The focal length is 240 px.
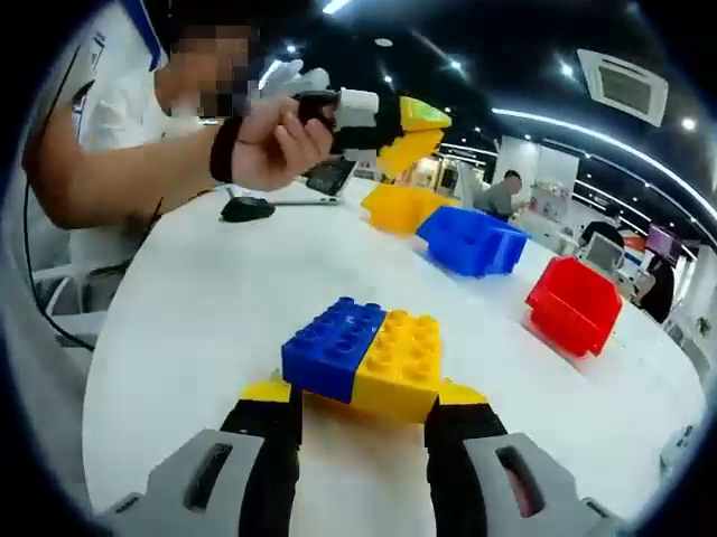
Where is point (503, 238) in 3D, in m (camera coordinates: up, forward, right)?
(0.046, 0.297, 0.202)

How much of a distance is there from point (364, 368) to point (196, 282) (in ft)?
0.629

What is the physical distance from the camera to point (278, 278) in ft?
0.731

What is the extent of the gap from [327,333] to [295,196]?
0.504m

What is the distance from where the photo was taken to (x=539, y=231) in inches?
94.16

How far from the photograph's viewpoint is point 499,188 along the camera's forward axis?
2.315m

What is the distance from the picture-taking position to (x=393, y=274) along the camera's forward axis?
10.82 inches

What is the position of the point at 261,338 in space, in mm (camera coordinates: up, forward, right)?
(-47, 148, -70)

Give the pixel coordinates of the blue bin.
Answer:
(473, 241)

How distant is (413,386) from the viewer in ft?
0.248

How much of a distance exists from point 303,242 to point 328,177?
0.341 meters

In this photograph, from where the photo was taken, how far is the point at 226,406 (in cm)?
9.6

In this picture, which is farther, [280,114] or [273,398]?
[280,114]

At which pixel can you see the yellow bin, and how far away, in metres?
(404,207), 0.423 metres

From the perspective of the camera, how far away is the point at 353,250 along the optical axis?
1.057 feet

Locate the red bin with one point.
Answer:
[574, 303]

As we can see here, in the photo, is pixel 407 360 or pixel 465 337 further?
pixel 465 337

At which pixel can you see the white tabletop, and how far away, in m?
(192, 337), 0.129 m

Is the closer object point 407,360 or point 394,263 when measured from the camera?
point 407,360

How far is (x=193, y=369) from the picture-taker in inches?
4.25

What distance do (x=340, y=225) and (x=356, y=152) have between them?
0.194 m
